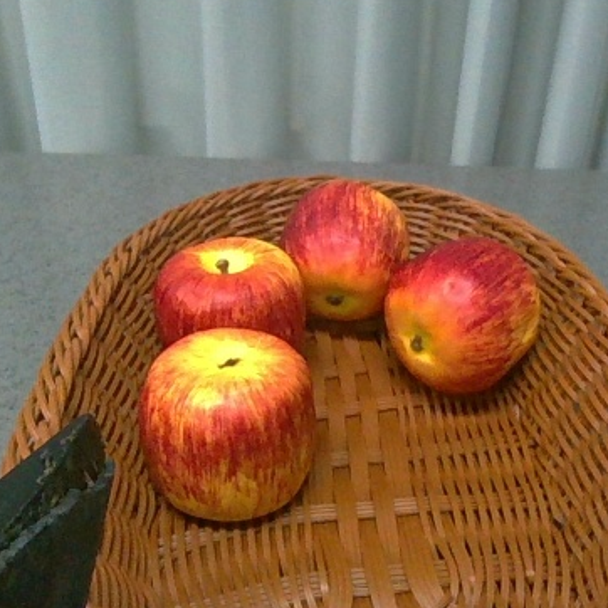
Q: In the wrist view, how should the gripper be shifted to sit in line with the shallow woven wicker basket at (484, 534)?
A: 6 centimetres right and 14 centimetres down to line up with the shallow woven wicker basket at (484, 534).
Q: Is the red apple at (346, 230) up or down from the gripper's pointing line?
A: In the gripper frame, pointing straight at the red apple at (346, 230) requires the gripper to move down.
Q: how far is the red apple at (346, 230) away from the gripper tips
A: Distance is 25 centimetres.
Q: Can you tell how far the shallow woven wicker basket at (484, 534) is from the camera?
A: Approximately 26 centimetres.
